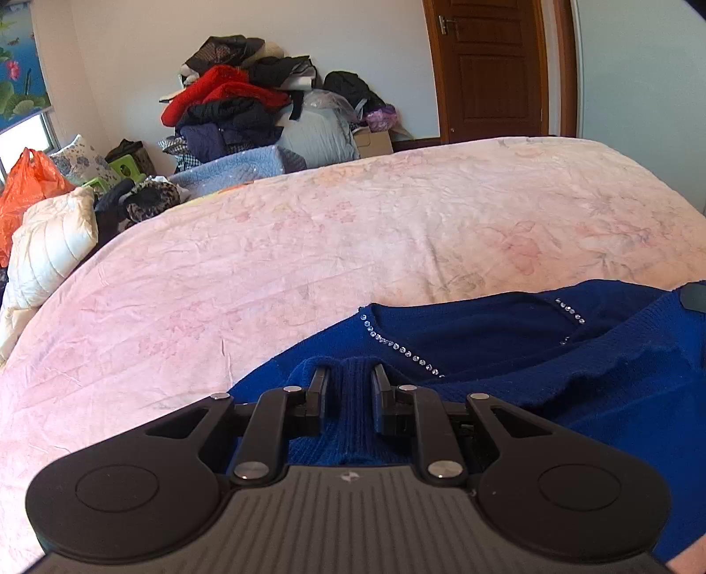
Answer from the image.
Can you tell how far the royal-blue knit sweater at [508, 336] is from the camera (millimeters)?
Approximately 263 mm.
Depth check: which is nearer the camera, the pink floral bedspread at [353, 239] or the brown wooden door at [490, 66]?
It's the pink floral bedspread.
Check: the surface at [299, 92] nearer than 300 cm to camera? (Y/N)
Y
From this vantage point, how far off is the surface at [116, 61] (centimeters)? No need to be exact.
162 cm, roughly.
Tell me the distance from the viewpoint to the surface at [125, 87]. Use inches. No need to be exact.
70 in or so.
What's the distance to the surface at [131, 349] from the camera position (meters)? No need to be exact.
Depth: 0.34 m.
